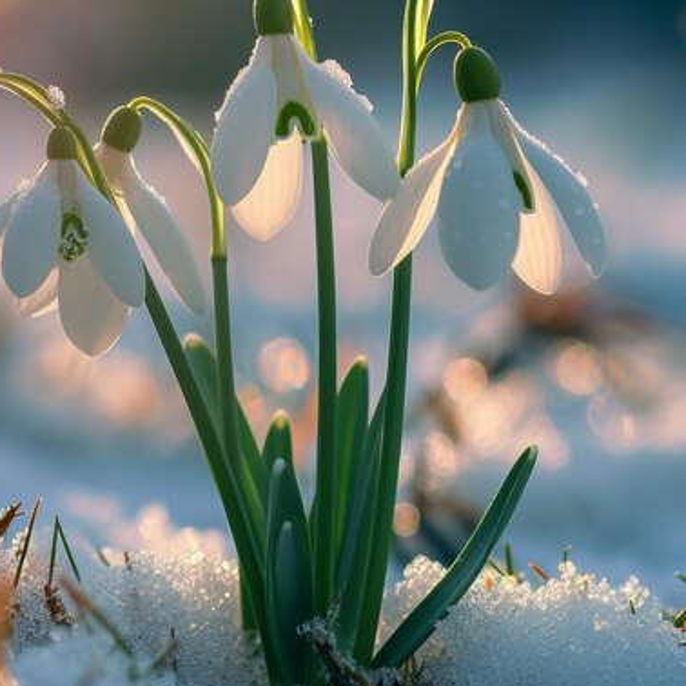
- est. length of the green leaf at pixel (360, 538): 46 mm.
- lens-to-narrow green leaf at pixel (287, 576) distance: 354 mm.
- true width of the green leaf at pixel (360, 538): 5 mm.
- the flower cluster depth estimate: 361 mm.
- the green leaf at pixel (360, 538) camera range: 375 mm.
